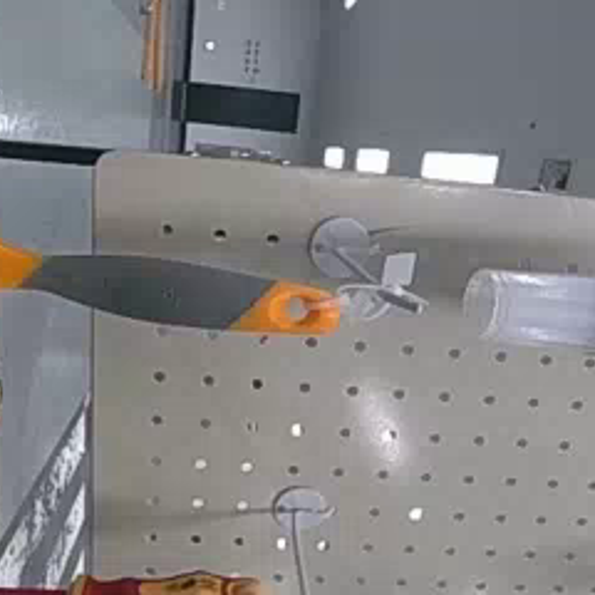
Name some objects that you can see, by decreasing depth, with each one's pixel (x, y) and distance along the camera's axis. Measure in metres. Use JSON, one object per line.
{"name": "metal pegboard hook", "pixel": [298, 509], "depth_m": 0.347}
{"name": "metal pegboard hook", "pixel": [338, 246], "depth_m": 0.294}

